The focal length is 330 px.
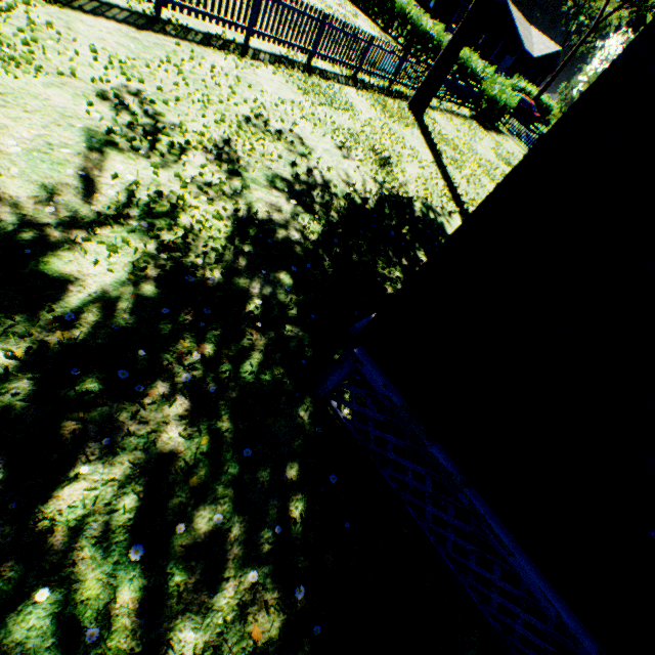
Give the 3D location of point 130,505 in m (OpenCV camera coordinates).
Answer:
(-1.49, 1.34, 2.47)

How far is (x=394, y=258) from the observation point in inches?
249

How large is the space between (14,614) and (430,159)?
13060 mm

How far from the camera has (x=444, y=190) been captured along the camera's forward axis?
998 cm

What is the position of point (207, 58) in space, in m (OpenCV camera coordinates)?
(-2.80, -6.26, 7.64)

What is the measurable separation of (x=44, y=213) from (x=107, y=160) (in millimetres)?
1335

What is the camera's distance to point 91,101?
480 centimetres

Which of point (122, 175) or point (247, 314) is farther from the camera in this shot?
point (122, 175)

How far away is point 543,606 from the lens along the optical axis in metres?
2.45

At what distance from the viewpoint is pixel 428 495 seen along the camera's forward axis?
125 inches

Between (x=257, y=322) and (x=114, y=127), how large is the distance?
3.69m

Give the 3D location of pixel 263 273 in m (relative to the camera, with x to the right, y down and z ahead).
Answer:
(-0.88, -0.74, 4.49)

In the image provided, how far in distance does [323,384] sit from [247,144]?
512 cm

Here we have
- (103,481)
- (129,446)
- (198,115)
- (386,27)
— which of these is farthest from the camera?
(386,27)

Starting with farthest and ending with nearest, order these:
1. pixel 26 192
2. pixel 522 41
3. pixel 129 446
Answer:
pixel 522 41 > pixel 26 192 > pixel 129 446

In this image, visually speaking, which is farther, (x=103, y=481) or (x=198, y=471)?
(x=198, y=471)

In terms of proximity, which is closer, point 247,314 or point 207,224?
point 247,314

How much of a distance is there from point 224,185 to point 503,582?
5.98m

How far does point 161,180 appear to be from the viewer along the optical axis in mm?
4492

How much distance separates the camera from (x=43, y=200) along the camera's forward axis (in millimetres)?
3605

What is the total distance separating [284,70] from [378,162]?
13.9 feet

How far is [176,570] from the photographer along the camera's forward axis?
93.8 inches

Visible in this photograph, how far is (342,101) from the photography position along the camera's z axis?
403 inches
